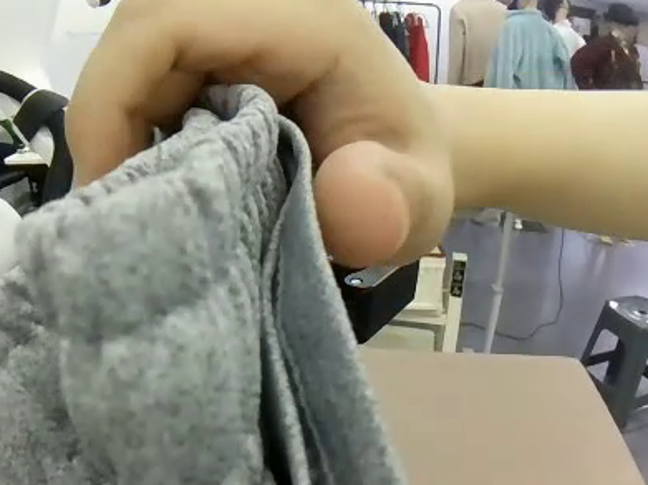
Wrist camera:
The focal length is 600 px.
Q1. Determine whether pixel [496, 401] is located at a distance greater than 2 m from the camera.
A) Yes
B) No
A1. B

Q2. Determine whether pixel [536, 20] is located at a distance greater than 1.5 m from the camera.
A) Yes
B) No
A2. A

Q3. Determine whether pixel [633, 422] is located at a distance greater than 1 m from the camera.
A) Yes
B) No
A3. A

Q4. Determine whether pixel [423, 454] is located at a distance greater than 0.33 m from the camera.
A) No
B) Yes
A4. B

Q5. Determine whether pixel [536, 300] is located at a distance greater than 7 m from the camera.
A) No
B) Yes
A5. A

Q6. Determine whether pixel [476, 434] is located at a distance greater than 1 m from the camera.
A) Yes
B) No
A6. B

